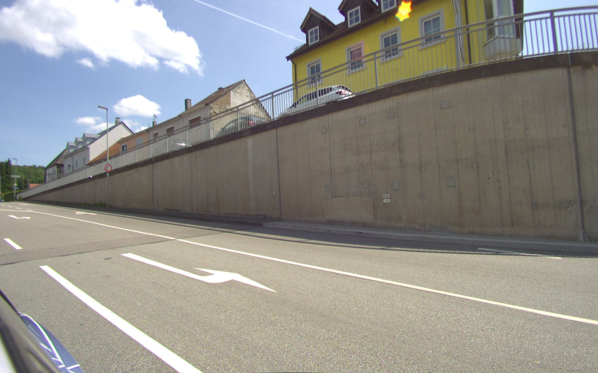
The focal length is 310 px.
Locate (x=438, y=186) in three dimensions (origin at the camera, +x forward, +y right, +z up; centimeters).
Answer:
(919, 425, -2)

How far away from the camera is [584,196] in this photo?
26.3 feet

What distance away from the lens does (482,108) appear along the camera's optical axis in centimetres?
881

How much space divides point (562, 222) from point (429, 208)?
3202 mm

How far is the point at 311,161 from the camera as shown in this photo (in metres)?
12.0

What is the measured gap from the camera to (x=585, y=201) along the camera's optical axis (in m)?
8.00

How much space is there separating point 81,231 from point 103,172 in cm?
1821

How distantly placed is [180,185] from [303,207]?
379 inches

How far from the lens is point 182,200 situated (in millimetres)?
18397

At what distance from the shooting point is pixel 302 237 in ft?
31.6

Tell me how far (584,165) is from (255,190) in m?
11.1

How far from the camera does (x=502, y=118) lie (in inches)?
339

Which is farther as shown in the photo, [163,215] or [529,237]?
[163,215]

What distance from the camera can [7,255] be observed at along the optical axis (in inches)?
305

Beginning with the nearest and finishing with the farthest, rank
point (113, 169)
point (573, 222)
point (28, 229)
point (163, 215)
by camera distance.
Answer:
point (573, 222)
point (28, 229)
point (163, 215)
point (113, 169)

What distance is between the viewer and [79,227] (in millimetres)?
13829

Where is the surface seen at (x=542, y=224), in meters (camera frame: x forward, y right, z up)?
(8.19, 6.53, -1.00)

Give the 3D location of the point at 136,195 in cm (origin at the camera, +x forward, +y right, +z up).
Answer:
(2286, -1162, -74)

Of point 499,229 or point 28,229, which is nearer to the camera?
point 499,229

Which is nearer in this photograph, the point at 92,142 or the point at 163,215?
the point at 163,215

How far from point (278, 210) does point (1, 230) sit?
11.6m

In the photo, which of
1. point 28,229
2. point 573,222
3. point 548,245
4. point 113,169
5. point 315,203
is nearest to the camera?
point 548,245

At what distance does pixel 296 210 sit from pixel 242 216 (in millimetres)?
3338
